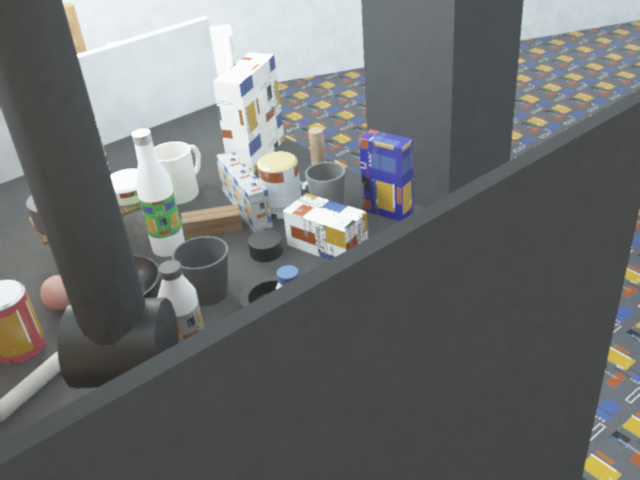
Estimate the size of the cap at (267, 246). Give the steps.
Actual size ≈ 5.7 cm
Opposite edges: (249, 246), (282, 246)
Size in pixels = 282 - 249 = 33 px
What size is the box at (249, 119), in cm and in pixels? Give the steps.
Actual size ≈ 23.5 cm
Opposite edges: (242, 58), (255, 170)
Size in pixels = √((255 - 242)² + (170 - 58)²) = 113 px
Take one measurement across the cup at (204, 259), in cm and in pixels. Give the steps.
Actual size ≈ 10.9 cm
Opposite edges: (192, 239), (225, 296)
Size in pixels = √((225 - 192)² + (296 - 239)²) = 66 px
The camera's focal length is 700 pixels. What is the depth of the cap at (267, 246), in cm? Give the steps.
Distance from the camera = focal length × actual size / size in pixels = 700 × 5.7 / 33 = 120.9 cm
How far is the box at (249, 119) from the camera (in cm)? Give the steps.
Distance from the camera = focal length × actual size / size in pixels = 700 × 23.5 / 113 = 145.6 cm
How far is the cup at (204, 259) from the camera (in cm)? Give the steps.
Distance from the camera = focal length × actual size / size in pixels = 700 × 10.9 / 66 = 115.6 cm
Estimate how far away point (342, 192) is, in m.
1.277
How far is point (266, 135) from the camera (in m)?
1.523
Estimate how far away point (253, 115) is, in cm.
145.2
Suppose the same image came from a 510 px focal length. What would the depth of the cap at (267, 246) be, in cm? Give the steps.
Distance from the camera = focal length × actual size / size in pixels = 510 × 5.7 / 33 = 88.1 cm
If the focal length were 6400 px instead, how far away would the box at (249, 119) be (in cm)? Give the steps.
Distance from the camera = focal length × actual size / size in pixels = 6400 × 23.5 / 113 = 1331.0 cm
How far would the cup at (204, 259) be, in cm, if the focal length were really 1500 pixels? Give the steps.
Distance from the camera = focal length × actual size / size in pixels = 1500 × 10.9 / 66 = 247.7 cm
